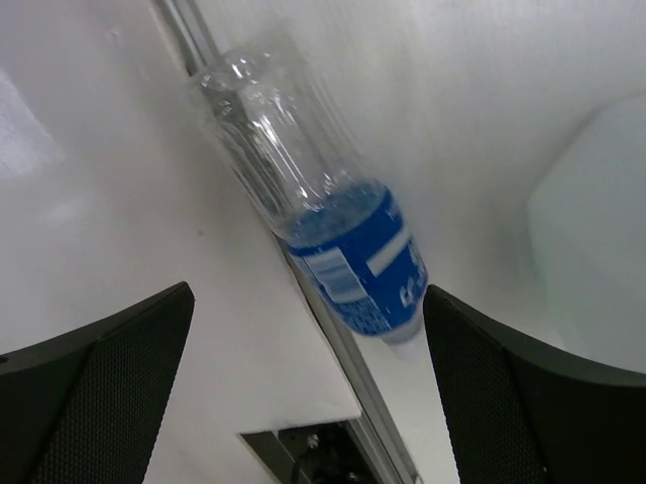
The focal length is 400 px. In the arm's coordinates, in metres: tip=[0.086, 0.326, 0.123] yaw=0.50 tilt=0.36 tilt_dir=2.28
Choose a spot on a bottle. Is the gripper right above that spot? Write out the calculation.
Bottle: at (337, 219)
Where the gripper would land: (323, 209)
Offset right in the picture: about 0.008 m
Offset up in the picture: about -0.001 m
Picture right, in the arm's axes = (cos(yaw), sin(yaw)) = (cos(0.50), sin(0.50)) = (0.878, 0.479)
Picture up, in the arm's axes = (-sin(yaw), cos(yaw)) = (-0.479, 0.878)
Move = offset right * picture right + offset up * picture up = 0.008 * (0.878, 0.479) + (-0.001) * (-0.479, 0.878) = (0.008, 0.003) m
Goal = tip + move = (0.086, 0.326) + (0.008, 0.003) = (0.094, 0.329) m
Distance to move = sqrt(0.008^2 + 0.003^2) = 0.009 m
Lined up (within 0.02 m)? 0.009 < 0.02, so yes
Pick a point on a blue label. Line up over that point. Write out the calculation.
Blue label: at (368, 271)
Where the gripper would land: (323, 209)
Offset right in the picture: about 0.026 m
Offset up in the picture: about -0.020 m
Picture right, in the arm's axes = (cos(yaw), sin(yaw)) = (cos(0.50), sin(0.50)) = (0.878, 0.479)
Picture up, in the arm's axes = (-sin(yaw), cos(yaw)) = (-0.479, 0.878)
Move = offset right * picture right + offset up * picture up = 0.026 * (0.878, 0.479) + (-0.020) * (-0.479, 0.878) = (0.032, -0.005) m
Goal = tip + move = (0.086, 0.326) + (0.032, -0.005) = (0.118, 0.321) m
Distance to move = sqrt(0.032^2 + (-0.005)^2) = 0.032 m
Lined up to begin with (within 0.02 m)? 0.032 >= 0.02, so no
